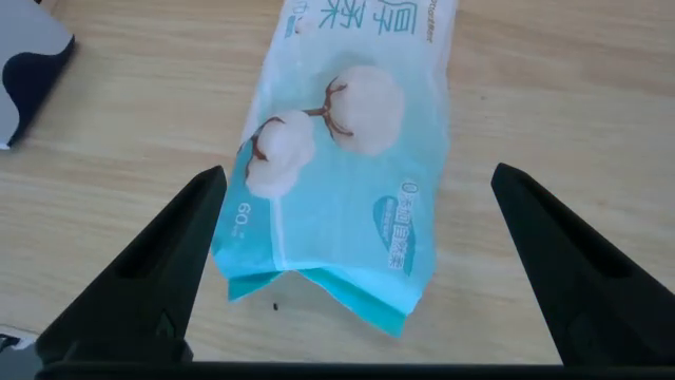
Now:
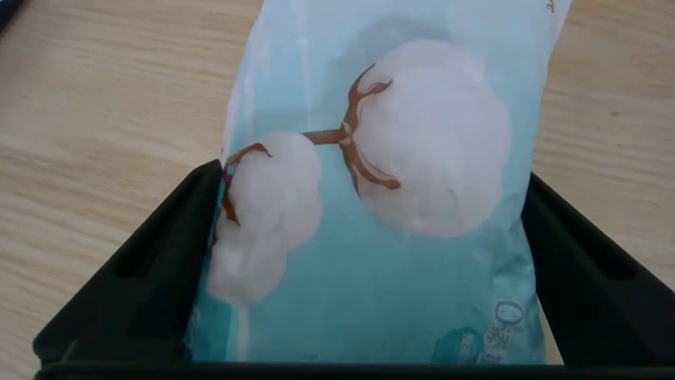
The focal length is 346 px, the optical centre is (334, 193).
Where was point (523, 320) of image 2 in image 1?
[419, 191]
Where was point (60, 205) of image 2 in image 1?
[127, 190]
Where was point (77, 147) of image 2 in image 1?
[133, 149]
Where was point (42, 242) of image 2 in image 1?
[117, 216]
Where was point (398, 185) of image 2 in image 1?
[352, 134]
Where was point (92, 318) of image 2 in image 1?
on the gripper
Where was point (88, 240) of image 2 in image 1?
[152, 210]
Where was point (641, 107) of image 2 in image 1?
[497, 93]
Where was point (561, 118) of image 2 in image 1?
[453, 103]
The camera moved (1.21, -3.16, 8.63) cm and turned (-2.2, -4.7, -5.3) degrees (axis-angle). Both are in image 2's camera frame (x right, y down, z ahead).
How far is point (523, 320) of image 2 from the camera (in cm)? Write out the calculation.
Match in image 1: (419, 191)
Lens distortion: small
Corrected for the turn = (419, 191) rotated by (2.2, 4.7, 5.3) degrees = (450, 187)
Shift in y = 187 − 320 = -133 px
Pixels from centre = 187 − 193 = -6 px
Depth = (focal length × move down − pixels from centre × move ahead) / shift = (346 × (-3.16) − (-6) × 8.63) / (-133) = (-1093.36 − (-51.78)) / (-133) = -1041.58 / (-133) = 7.8 cm
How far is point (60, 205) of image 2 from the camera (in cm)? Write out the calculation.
Match in image 1: (127, 190)
Lens distortion: small
Corrected for the turn = (127, 190) rotated by (2.2, 4.7, 5.3) degrees = (165, 160)
Shift in x = 165 − 60 = 105 px
Pixels from centre = 165 − 334 = -169 px
Depth = (focal length × move right − pixels from centre × move ahead) / shift = (346 × 1.21 − (-169) × 8.63) / 105 = (418.66 − (-1458.47)) / 105 = 1877.13 / 105 = 17.9 cm
